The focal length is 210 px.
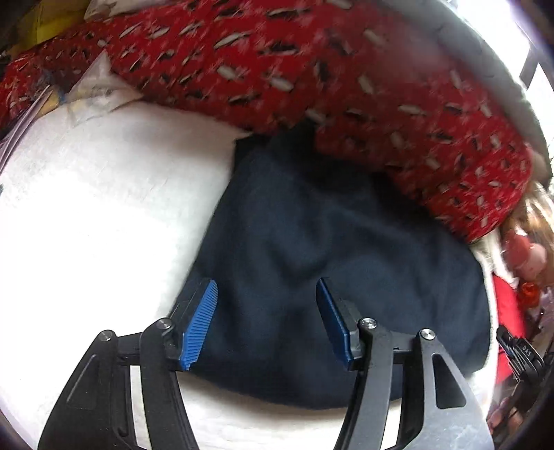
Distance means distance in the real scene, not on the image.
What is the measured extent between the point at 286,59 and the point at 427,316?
379 mm

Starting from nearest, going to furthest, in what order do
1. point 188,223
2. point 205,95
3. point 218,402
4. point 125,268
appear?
point 218,402 < point 125,268 < point 188,223 < point 205,95

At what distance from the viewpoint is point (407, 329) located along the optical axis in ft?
0.541

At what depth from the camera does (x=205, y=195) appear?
0.711 ft

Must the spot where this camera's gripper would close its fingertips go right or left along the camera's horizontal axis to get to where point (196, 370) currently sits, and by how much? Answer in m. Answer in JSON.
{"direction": "left", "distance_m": 0.049}

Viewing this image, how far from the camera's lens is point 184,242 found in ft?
0.600

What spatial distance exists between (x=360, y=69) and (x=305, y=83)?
8.6 cm

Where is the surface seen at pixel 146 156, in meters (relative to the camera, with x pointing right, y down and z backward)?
(-0.153, -0.089, -0.224)

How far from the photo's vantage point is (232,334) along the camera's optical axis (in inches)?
5.04

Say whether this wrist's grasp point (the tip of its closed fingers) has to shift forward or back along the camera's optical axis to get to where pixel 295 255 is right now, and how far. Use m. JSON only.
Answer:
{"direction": "forward", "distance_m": 0.040}

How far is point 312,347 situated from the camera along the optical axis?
0.129m

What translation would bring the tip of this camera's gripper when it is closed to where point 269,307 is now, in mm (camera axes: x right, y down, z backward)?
(1, 20, -11)

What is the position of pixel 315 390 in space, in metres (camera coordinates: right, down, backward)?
(0.032, 0.112, -0.113)

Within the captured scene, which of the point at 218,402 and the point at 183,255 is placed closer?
the point at 218,402

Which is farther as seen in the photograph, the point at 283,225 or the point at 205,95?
the point at 205,95

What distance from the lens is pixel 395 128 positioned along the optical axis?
0.878 feet

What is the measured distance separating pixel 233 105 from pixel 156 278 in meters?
0.289

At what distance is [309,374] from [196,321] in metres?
0.091

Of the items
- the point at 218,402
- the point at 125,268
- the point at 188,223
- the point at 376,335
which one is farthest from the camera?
the point at 188,223

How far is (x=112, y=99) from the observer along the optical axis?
0.262 meters

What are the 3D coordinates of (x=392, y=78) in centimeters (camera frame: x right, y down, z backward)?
(17.7, -21.5, -21.0)

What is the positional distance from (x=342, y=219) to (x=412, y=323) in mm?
137

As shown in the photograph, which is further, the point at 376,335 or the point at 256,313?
the point at 256,313

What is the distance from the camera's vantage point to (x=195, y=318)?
0.081m

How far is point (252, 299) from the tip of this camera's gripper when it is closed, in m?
0.021

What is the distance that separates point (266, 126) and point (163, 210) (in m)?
0.226

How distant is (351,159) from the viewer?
1.103 ft
